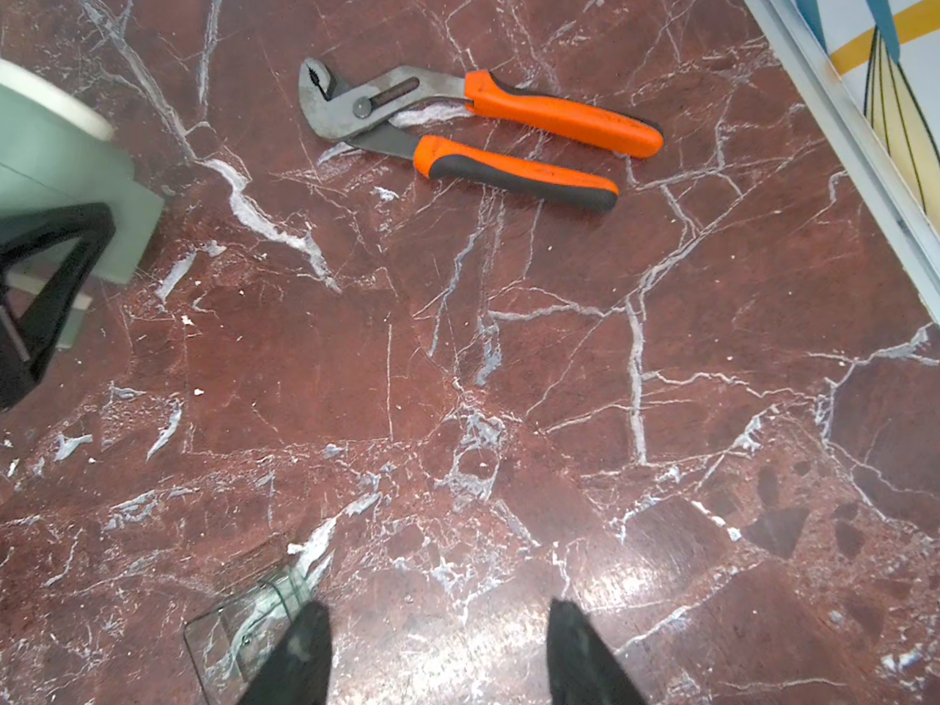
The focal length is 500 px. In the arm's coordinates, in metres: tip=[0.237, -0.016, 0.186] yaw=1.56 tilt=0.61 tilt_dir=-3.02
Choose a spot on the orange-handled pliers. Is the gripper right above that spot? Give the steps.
Orange-handled pliers: pixel (347, 111)
Spot straight below the gripper: (469, 493)
Offset right in the picture ≈ -0.067 m
Offset up in the picture ≈ 0.197 m
Picture right, in the arm's axes = (cos(yaw), sin(yaw)) = (cos(1.56), sin(1.56)) = (0.011, 1.000)
Picture up, in the arm's axes = (-sin(yaw), cos(yaw)) = (-1.000, 0.011)
Move = offset right × picture right + offset up × picture up = -0.067 × (0.011, 1.000) + 0.197 × (-1.000, 0.011) = (-0.198, -0.065) m
New position = tip + move = (0.237, -0.016) + (-0.198, -0.065) = (0.039, -0.081) m
Length of the move = √((-0.198)² + (-0.065)²) = 0.208 m
Lined up (within 0.02 m)? 0.208 ≥ 0.02, so no
